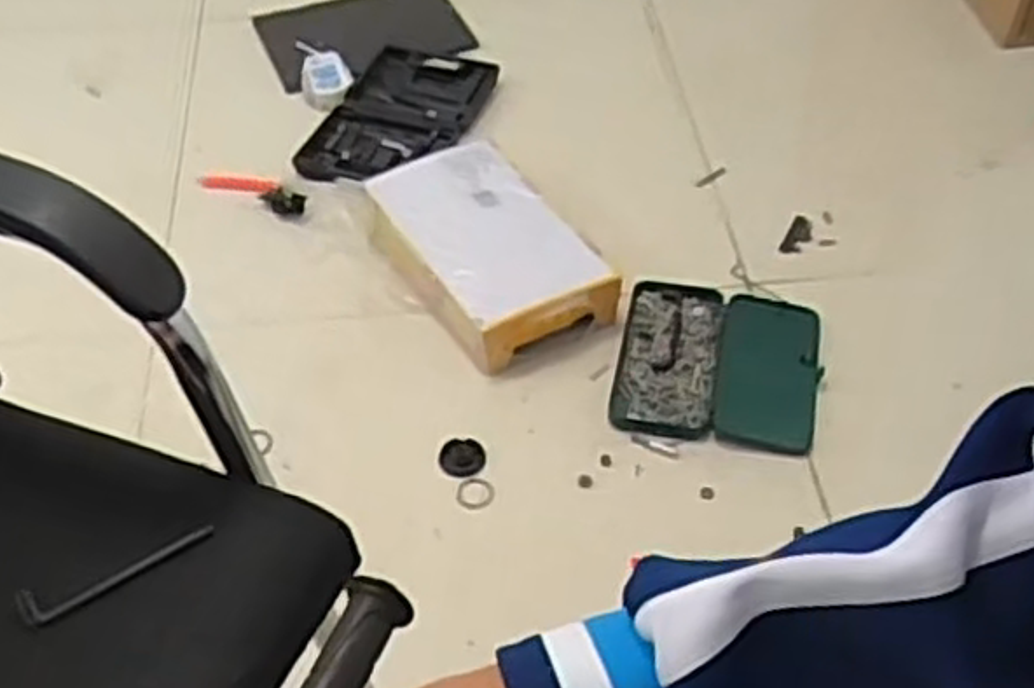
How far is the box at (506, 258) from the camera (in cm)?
155.6
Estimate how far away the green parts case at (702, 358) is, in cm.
144.6
